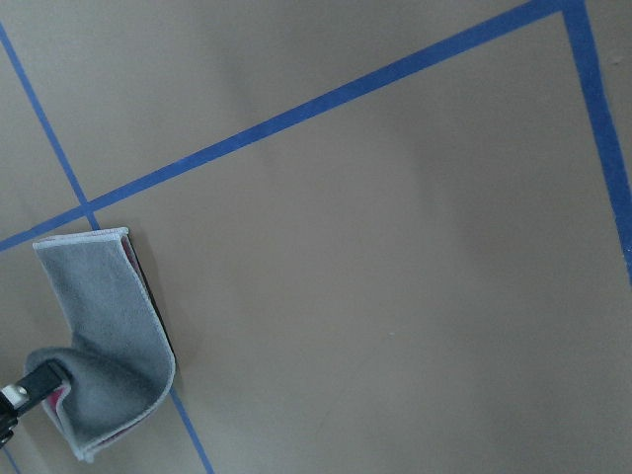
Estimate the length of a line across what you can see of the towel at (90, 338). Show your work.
Actual size ~ 20.3 cm
Edge pixels: (53, 236), (125, 433)
Apparent size = sqrt((125 - 53)**2 + (433 - 236)**2) = 210 px
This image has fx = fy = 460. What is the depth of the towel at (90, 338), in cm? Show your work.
Distance = focal length * actual size / apparent size = 460 * 20.3 / 210 = 44.5 cm
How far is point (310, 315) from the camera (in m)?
0.346
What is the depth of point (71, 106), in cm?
37.9
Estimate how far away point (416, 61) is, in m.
0.258
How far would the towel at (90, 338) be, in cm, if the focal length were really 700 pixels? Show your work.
Distance = focal length * actual size / apparent size = 700 * 20.3 / 210 = 67.7 cm
